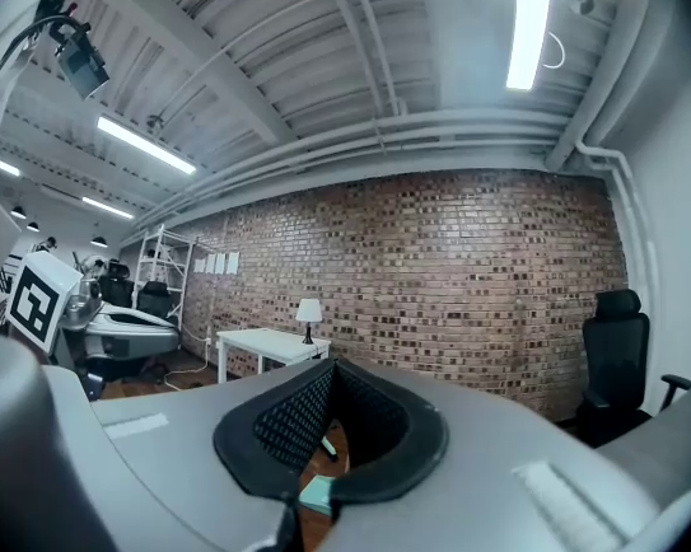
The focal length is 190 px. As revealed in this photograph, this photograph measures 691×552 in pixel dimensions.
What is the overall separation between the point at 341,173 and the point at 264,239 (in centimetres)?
116.5

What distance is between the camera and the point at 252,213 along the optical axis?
88.83 inches

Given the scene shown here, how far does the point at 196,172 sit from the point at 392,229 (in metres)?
3.121

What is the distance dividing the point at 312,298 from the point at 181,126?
257.5 cm

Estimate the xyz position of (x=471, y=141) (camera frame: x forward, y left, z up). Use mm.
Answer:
(1266, -1104, 1136)

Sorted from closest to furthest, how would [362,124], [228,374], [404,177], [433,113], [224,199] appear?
[433,113] → [362,124] → [404,177] → [228,374] → [224,199]

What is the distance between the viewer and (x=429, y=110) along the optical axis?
1395 mm

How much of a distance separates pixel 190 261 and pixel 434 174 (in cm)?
361.2

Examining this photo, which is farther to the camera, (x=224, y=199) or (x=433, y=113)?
(x=224, y=199)

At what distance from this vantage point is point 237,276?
217.5 cm

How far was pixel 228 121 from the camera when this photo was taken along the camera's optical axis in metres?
1.517

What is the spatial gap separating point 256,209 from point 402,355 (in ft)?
7.676

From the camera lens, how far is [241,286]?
83.98 inches

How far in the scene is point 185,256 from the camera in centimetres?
263.8

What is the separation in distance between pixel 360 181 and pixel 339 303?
1236 millimetres

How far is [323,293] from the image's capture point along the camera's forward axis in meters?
1.770

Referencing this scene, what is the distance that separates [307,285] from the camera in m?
1.839

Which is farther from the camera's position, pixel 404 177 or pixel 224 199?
pixel 224 199

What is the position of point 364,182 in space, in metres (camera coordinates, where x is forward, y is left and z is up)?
(1.802, -0.199, 0.943)

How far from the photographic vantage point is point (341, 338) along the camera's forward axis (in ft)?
5.437

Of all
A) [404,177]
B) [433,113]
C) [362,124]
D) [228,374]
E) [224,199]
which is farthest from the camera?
[224,199]

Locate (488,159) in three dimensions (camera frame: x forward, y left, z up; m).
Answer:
(1.399, -1.368, 1.078)
